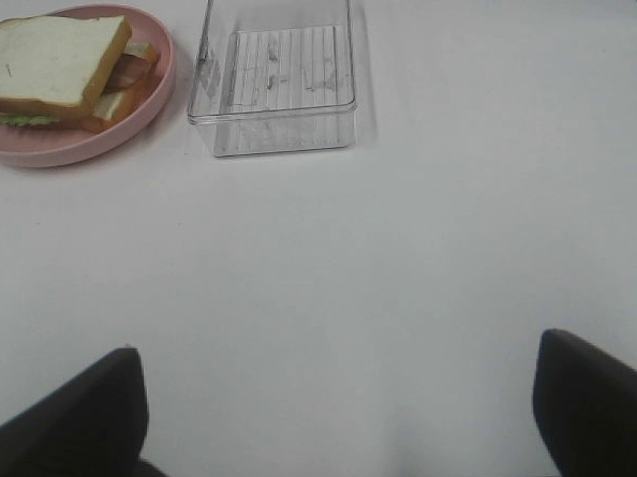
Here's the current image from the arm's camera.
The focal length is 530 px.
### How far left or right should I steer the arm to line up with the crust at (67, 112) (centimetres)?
Left: 20.8 centimeters

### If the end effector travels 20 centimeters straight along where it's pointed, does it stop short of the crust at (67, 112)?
Yes

